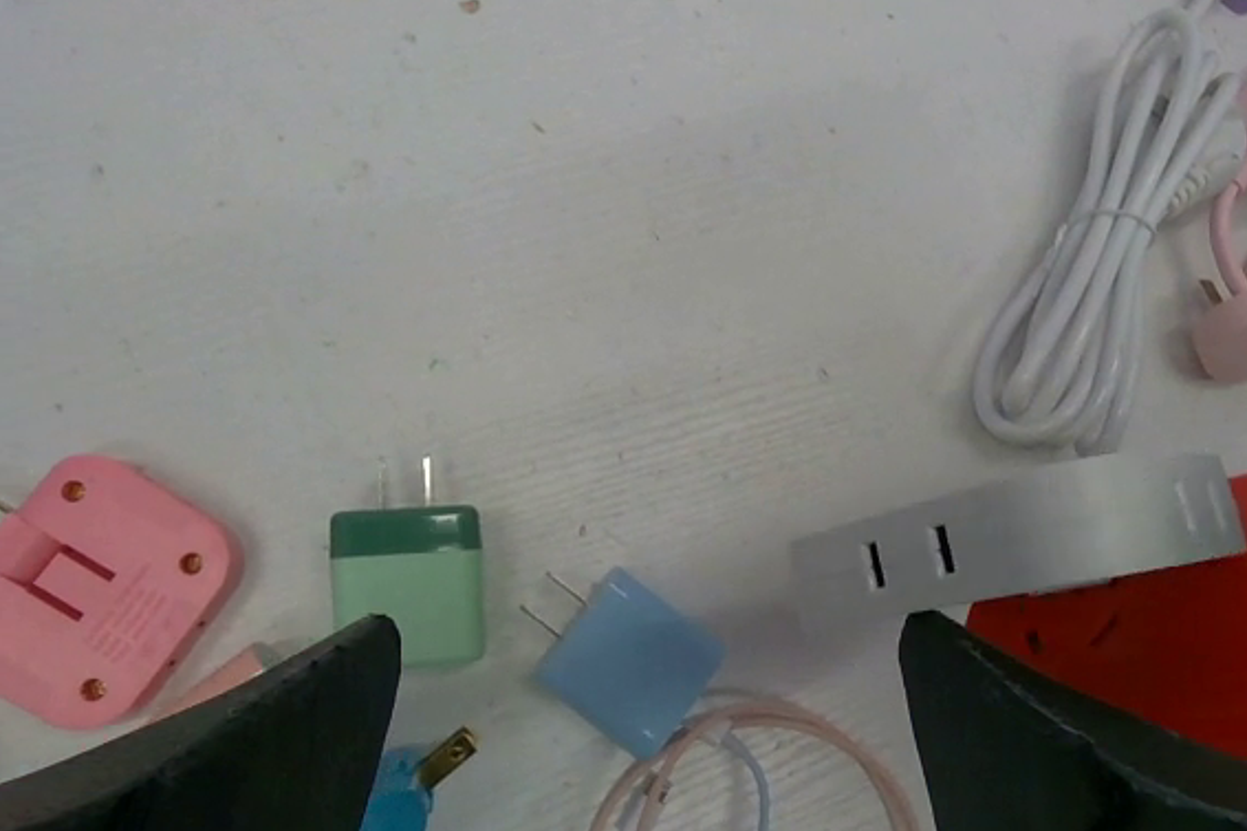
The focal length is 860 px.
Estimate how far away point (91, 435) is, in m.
0.246
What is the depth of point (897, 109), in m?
0.323
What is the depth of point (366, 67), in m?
0.277
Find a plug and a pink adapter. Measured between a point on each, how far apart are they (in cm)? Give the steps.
Plug: pixel (408, 565), depth ≈ 23.7 cm
Pink adapter: pixel (104, 576), depth ≈ 22.9 cm
Gap across the image ≈ 8.0 cm
Depth gap = 23.7 - 22.9 = 0.8 cm
Distance = sqrt(gap across the image^2 + depth gap^2) = sqrt(8.0^2 + 0.8^2) = 8.0 cm
